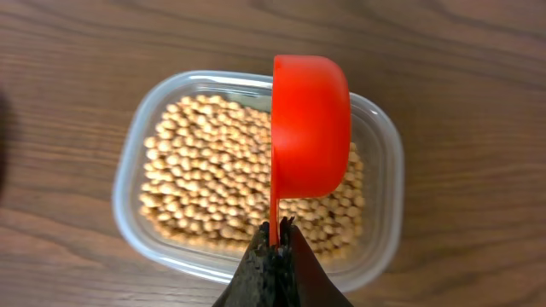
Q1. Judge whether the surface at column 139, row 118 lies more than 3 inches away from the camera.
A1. yep

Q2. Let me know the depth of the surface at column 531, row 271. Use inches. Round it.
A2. approximately 8 inches

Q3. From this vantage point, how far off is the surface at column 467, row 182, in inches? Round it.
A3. approximately 9 inches

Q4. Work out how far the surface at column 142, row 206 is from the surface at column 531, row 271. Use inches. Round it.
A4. approximately 11 inches

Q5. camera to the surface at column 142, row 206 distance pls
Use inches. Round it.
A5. approximately 6 inches

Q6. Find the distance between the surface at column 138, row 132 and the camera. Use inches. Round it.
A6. approximately 6 inches

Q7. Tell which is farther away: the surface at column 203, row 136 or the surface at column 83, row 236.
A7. the surface at column 83, row 236

